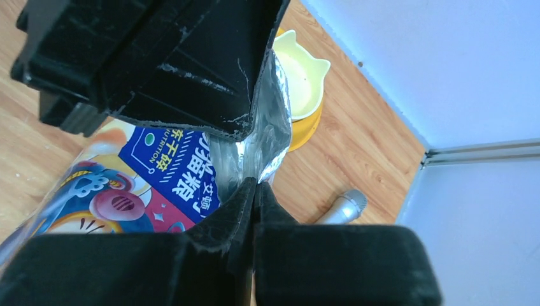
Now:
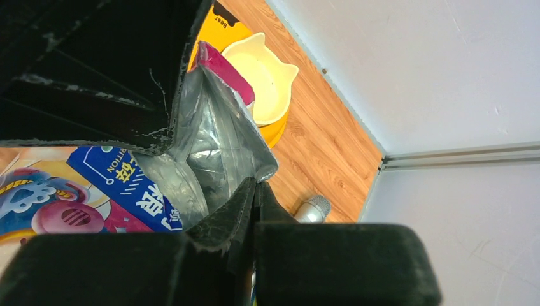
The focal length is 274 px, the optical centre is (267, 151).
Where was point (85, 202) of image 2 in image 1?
[131, 190]
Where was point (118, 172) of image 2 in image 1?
[158, 162]
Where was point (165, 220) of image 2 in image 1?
[196, 204]
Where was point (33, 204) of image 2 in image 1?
[91, 191]
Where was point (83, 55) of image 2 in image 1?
moved
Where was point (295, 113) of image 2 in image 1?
[329, 107]
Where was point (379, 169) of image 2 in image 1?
[423, 163]
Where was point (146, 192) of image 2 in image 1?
[180, 180]
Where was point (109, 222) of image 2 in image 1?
[149, 208]
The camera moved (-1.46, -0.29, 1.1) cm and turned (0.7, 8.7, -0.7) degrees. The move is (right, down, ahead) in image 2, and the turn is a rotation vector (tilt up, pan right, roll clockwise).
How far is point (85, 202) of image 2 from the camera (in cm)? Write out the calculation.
Match in image 1: (131, 190)
Lens distortion: small
With the camera's turn undone = (131, 190) rotated by (-0.7, -8.7, 0.7) degrees = (74, 195)
Disparity in x = 74 − 85 = -11 px
Pixels from centre = 74 − 267 = -193 px
Depth = (focal length × move right − pixels from centre × move ahead) ÷ disparity = (274 × (-1.46) − (-193) × 1.1) ÷ (-11) = (-400.04 − (-212.3)) ÷ (-11) = -187.74 ÷ (-11) = 17.1 cm
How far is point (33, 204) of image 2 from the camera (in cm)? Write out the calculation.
Match in image 1: (91, 191)
Lens distortion: small
With the camera's turn undone = (91, 191) rotated by (-0.7, -8.7, 0.7) degrees = (24, 197)
Disparity in x = 24 − 33 = -9 px, too small to triangulate
Depth ≈ 16.1 cm
